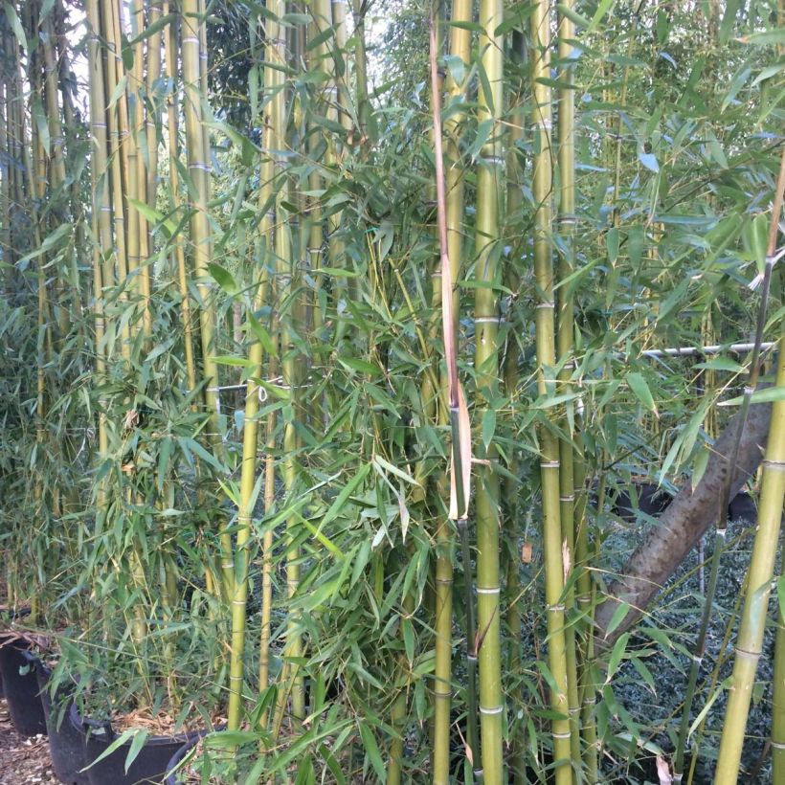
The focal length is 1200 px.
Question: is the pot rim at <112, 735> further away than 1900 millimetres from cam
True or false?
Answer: True.

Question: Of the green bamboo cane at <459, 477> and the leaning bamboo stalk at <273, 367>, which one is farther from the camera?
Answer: The leaning bamboo stalk.

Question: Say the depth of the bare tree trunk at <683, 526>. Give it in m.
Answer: Approximately 2.98 metres.

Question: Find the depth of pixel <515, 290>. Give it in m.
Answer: Approximately 2.86 metres.

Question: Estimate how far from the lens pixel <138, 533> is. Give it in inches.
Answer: Approximately 148 inches.

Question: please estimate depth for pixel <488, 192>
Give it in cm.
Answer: Approximately 272 centimetres.

